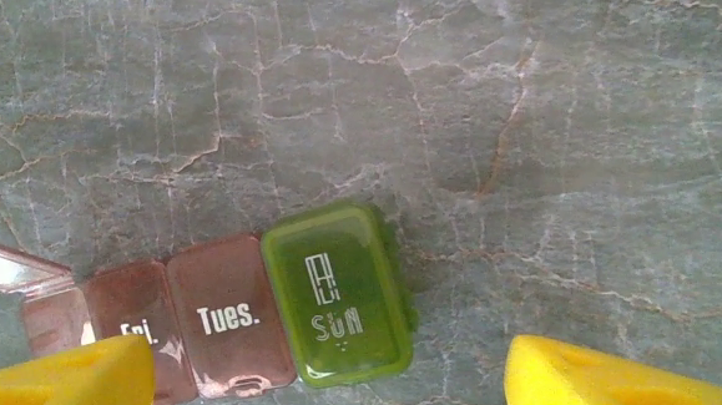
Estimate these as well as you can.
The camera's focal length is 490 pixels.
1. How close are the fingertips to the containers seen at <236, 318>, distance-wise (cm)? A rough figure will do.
Around 4 cm.
